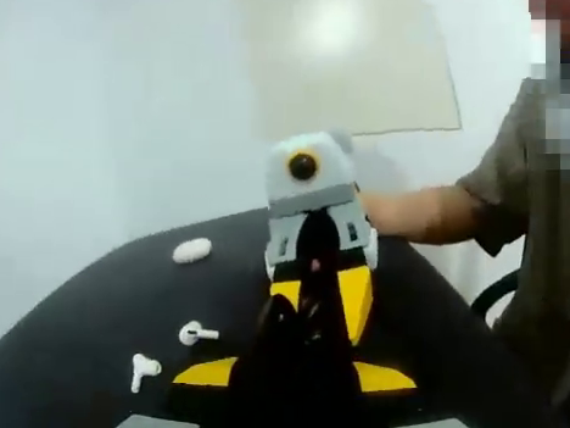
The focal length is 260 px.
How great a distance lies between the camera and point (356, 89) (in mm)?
612

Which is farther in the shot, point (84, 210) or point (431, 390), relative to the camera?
point (84, 210)

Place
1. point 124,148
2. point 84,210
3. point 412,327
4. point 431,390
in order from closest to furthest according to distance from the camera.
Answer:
point 431,390, point 412,327, point 84,210, point 124,148

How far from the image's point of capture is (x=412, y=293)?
181 mm

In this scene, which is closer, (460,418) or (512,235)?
(460,418)

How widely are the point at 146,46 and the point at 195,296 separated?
77.5cm

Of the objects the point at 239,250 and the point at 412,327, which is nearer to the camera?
the point at 412,327

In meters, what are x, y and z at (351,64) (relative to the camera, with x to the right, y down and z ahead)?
(0.170, -0.407, 0.593)

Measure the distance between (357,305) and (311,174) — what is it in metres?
0.12

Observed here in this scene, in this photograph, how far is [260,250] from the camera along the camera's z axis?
13.88 inches

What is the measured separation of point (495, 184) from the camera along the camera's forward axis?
270 mm

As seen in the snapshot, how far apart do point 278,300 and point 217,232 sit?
1.345 ft

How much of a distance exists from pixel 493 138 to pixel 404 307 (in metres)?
0.79

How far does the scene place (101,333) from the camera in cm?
20.3

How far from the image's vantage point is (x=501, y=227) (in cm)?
27.5

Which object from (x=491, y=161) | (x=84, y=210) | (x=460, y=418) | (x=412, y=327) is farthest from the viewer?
(x=84, y=210)

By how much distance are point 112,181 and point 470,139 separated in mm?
1116

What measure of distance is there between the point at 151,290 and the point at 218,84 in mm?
561

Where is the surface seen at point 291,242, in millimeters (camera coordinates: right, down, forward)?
(5, 22, 202)

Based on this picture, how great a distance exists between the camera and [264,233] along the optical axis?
1.432 ft

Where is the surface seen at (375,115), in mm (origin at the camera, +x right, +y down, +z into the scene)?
(236, -269, 625)

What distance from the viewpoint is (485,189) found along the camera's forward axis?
28.7cm

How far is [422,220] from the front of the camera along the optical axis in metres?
0.30
